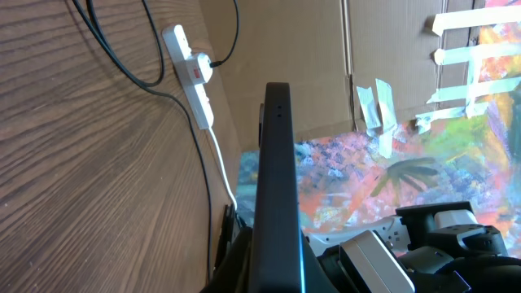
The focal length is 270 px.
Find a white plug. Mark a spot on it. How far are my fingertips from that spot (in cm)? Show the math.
Where the fingertips would meet: pixel (258, 240), depth ≈ 9.5 cm
White plug: pixel (194, 70), depth ≈ 48.3 cm
Forward = object depth - fingertip depth = 48.3 - 9.5 = 38.8 cm
Right of the fingertips ≈ -12.2 cm
Down from the fingertips ≈ -17.4 cm
Straight-line distance = √(forward² + right² + down²) = √(38.8² + (-12.2)² + (-17.4)²) = 44.2 cm
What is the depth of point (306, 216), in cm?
123.2
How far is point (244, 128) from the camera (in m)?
1.005
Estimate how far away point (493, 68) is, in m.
0.930
